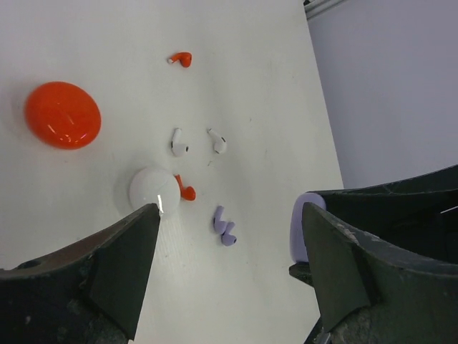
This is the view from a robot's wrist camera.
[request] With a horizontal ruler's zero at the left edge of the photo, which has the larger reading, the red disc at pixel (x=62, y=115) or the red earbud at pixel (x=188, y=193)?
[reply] The red earbud
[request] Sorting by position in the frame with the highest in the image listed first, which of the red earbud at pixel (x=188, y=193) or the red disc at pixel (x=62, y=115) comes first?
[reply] The red disc
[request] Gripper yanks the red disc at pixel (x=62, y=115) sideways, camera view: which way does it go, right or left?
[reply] Right
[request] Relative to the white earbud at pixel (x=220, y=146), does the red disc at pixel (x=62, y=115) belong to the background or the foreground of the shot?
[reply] The foreground
